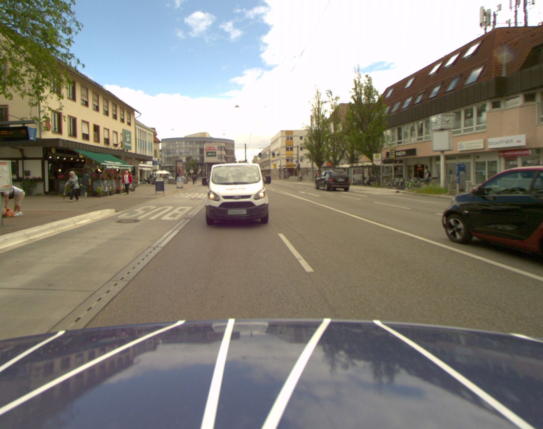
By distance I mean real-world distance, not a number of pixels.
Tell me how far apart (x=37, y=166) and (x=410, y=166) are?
39.3 metres

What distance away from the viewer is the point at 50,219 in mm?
9643

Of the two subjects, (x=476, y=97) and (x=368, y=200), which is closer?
(x=368, y=200)

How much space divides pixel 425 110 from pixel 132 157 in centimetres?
3289

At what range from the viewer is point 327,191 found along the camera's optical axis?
25134 mm

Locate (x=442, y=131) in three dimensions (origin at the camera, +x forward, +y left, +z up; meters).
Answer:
(20.06, -11.19, 5.65)

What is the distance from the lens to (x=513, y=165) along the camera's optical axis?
2489 centimetres

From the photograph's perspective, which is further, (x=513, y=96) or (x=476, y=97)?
(x=476, y=97)

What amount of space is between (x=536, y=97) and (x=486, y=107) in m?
4.13

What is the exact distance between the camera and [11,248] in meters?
5.66

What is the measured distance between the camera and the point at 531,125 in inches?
871

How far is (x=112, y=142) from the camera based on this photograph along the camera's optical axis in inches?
1074

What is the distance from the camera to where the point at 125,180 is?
19041 mm

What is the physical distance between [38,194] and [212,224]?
1620cm

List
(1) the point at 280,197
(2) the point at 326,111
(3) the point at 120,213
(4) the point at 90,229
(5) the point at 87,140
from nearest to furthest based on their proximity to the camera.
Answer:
(4) the point at 90,229 < (3) the point at 120,213 < (1) the point at 280,197 < (5) the point at 87,140 < (2) the point at 326,111

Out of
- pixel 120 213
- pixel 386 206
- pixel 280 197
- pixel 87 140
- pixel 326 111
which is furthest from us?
pixel 326 111

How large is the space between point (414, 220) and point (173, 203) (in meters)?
11.9

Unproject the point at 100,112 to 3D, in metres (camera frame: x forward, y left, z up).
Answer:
(24.45, 16.59, 9.84)

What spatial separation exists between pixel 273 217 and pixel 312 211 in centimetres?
209

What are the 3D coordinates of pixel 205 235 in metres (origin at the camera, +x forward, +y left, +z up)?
(7.86, 1.88, -0.58)

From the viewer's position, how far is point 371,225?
894 centimetres

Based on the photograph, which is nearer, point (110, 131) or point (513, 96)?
point (513, 96)

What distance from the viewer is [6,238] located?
628 centimetres
